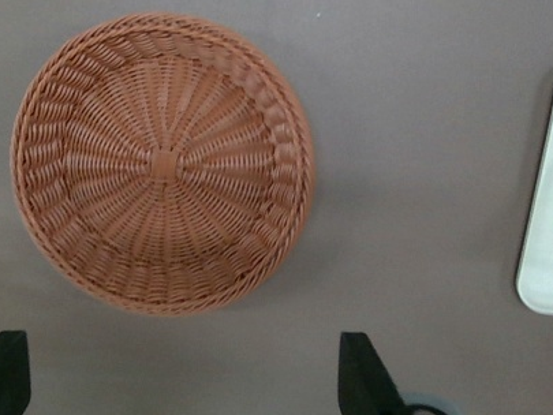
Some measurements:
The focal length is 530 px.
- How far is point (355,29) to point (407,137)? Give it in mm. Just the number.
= 121
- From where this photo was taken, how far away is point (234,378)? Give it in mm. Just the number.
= 614
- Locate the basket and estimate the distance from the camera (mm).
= (163,164), 536 millimetres
